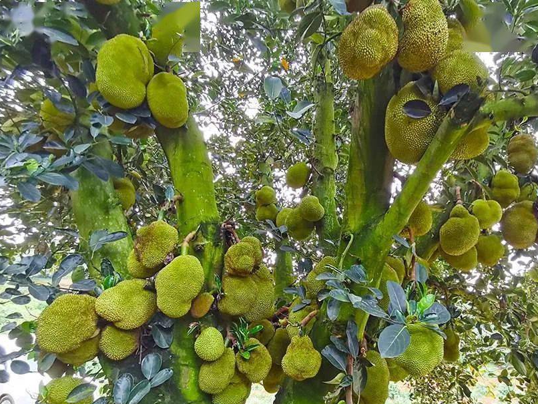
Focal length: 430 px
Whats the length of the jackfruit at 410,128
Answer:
It comes to about 1.1 feet.
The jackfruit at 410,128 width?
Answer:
Maybe 0.7 feet.
